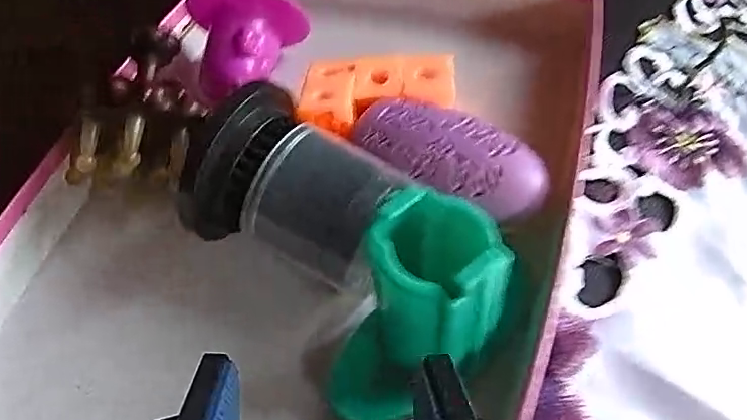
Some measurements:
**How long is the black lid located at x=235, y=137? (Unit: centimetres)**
It's 5.3 cm long.

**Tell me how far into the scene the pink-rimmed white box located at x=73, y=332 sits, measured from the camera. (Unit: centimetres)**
About 21.1 cm.

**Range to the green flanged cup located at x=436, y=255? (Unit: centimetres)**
Approximately 15.7 cm.

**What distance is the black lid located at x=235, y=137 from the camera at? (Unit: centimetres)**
Roughly 18.9 cm.

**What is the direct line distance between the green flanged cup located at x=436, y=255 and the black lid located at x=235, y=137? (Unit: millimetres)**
73 mm or so.

